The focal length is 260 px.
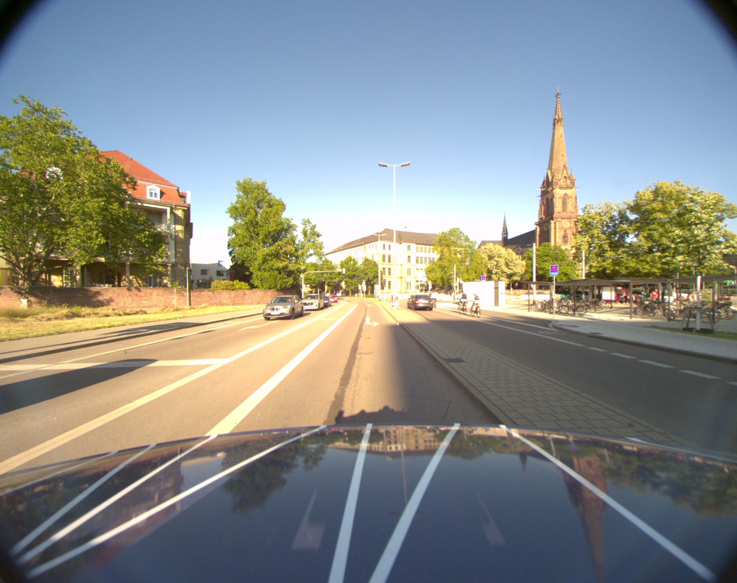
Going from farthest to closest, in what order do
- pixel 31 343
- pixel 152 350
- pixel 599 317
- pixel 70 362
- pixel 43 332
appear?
pixel 599 317
pixel 43 332
pixel 31 343
pixel 152 350
pixel 70 362

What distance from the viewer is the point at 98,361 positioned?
7.37 m

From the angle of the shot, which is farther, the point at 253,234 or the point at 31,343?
the point at 253,234

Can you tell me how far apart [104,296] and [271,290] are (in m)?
18.6

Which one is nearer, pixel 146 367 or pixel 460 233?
pixel 146 367

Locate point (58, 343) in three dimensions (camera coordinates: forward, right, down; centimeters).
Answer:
(931, -1118, 176)

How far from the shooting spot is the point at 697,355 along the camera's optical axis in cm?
647

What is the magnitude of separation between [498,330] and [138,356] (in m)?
13.1

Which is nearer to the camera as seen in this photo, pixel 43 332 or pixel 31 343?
pixel 31 343

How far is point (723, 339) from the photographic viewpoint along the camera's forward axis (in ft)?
32.0

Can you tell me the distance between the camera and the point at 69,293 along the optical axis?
25.2m

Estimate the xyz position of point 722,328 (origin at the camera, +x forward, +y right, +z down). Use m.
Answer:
(12.55, 17.07, 1.66)

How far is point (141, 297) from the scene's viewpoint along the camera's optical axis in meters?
28.2

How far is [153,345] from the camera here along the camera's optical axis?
31.6ft

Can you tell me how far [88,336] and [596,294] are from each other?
50645 mm

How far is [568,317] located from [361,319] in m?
13.6

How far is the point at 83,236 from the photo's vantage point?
22591 millimetres

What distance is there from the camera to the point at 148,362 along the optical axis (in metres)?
7.02

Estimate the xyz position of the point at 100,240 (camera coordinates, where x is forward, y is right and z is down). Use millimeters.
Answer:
(23373, -24309, -4804)

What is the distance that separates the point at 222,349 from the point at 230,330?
16.2 feet

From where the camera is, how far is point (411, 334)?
9.33 metres

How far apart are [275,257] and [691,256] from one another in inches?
1755

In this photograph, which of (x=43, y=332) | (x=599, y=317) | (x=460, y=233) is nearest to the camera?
(x=43, y=332)
